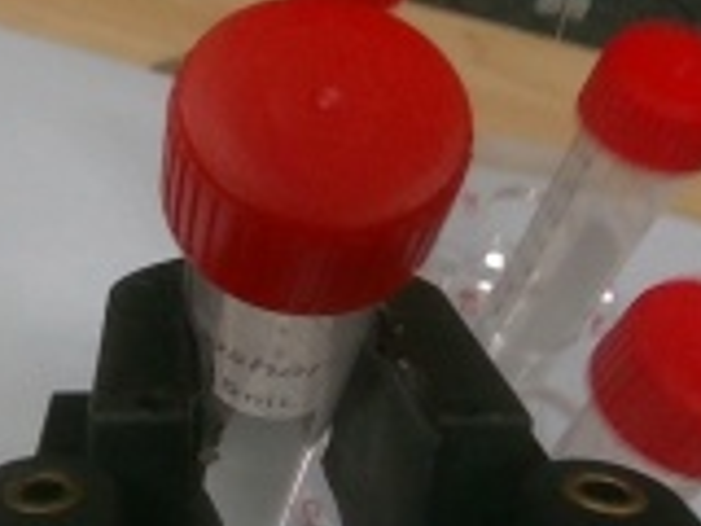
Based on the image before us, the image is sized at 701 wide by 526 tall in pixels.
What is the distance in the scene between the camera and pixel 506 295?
0.581 feet

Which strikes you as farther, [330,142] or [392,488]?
[392,488]

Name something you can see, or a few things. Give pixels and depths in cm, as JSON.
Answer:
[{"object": "red-capped tube", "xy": [300, 238], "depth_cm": 5.3}]

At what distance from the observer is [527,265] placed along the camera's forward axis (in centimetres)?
17.0

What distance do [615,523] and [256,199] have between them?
0.121 ft

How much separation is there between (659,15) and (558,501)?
4.921 ft

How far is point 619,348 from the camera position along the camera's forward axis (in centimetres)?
11.2

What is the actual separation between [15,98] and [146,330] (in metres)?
0.23

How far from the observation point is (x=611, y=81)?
142mm

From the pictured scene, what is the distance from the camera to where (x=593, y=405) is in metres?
0.12

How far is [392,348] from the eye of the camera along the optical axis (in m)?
0.09

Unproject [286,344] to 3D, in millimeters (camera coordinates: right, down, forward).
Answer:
(-5, 6, 72)

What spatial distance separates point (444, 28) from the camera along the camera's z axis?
0.38 m

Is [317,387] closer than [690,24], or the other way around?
[317,387]

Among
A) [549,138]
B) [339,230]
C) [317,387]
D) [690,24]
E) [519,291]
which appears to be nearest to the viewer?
[339,230]

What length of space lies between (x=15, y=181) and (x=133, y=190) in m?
0.04

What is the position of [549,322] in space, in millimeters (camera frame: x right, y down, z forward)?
(34, 10, 175)

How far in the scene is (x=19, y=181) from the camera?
10.62 inches
